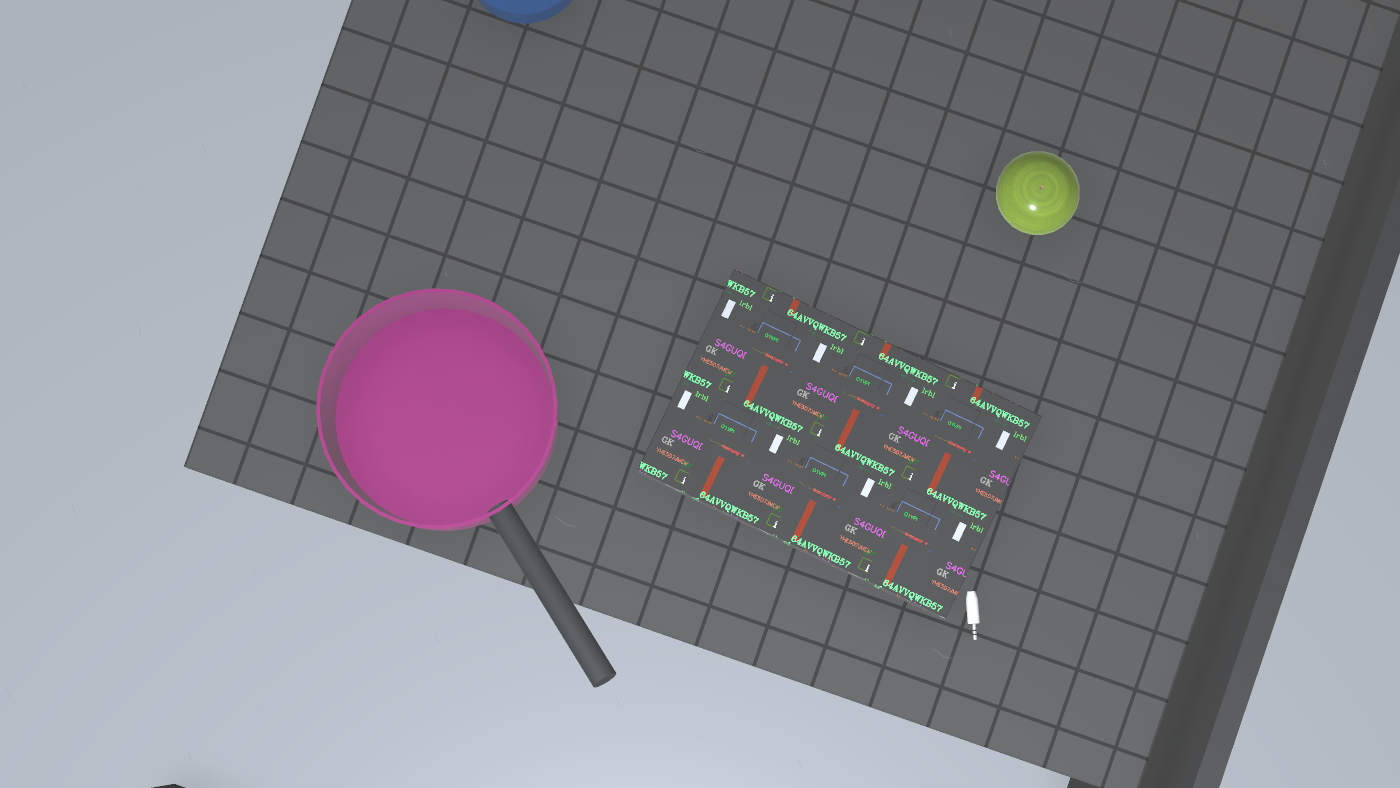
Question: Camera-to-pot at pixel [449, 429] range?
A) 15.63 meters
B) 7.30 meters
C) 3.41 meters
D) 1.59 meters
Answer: C

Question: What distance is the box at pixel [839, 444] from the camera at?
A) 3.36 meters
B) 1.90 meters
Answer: A

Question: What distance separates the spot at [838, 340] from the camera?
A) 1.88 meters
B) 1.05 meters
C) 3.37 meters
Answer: C

